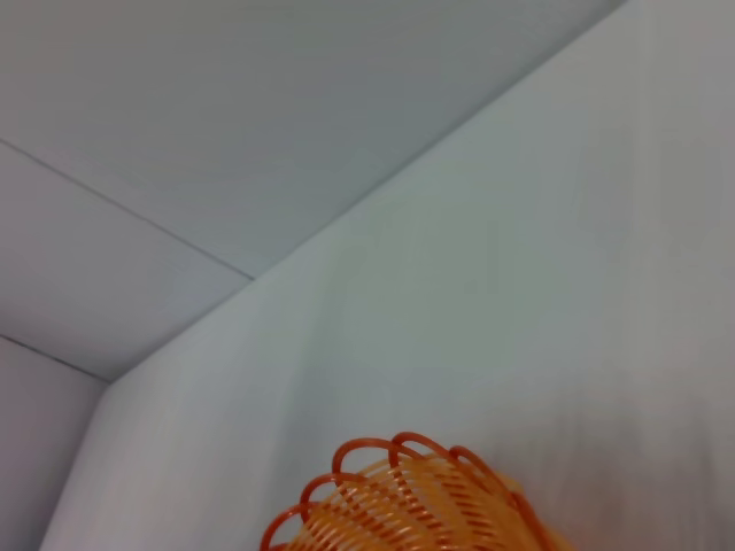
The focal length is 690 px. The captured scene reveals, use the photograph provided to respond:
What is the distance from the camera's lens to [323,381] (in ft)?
1.47

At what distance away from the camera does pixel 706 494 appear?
0.21 meters

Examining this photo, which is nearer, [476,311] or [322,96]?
[476,311]

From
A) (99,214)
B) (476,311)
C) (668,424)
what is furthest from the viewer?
(99,214)

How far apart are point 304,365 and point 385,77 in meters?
0.20

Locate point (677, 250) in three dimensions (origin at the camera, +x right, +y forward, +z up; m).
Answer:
(0.114, 0.266, 0.010)

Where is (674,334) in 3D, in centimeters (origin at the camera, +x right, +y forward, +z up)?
(10.6, 24.9, -2.0)

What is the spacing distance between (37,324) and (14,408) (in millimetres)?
135

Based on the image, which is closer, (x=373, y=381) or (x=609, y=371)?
(x=609, y=371)

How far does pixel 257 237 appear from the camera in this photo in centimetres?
58.7

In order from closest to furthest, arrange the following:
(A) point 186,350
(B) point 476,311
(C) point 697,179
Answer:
(C) point 697,179 < (B) point 476,311 < (A) point 186,350

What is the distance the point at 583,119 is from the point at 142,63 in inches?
10.87

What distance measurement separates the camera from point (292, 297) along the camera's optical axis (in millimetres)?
557

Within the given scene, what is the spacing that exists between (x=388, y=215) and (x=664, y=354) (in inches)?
10.39

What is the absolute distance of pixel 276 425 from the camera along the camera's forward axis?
1.551ft

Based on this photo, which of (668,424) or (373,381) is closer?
(668,424)

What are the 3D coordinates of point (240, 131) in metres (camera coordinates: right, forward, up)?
(-0.094, 0.486, 0.102)

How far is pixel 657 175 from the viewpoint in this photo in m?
0.29

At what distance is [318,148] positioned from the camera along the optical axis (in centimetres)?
48.8

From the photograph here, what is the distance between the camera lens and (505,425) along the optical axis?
0.968 ft

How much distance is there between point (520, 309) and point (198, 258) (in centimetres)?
38.6

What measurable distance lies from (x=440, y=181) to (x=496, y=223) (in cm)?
8.4

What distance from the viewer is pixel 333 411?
41.9 cm
